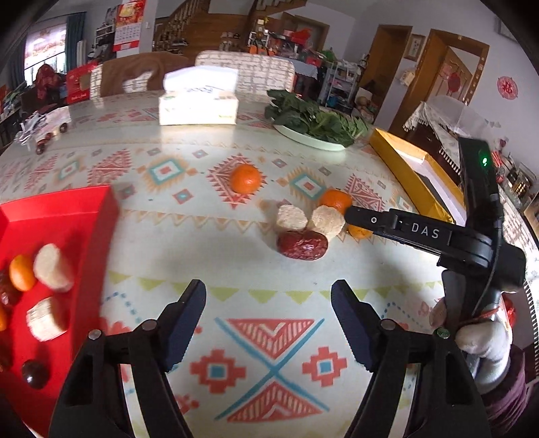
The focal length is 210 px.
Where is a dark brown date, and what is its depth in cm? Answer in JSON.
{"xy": [302, 245], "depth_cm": 16.7}
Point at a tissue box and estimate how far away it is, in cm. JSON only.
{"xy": [178, 107], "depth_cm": 28.1}
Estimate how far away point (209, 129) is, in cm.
31.6
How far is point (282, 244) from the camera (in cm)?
16.8
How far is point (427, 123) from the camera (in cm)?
114.3
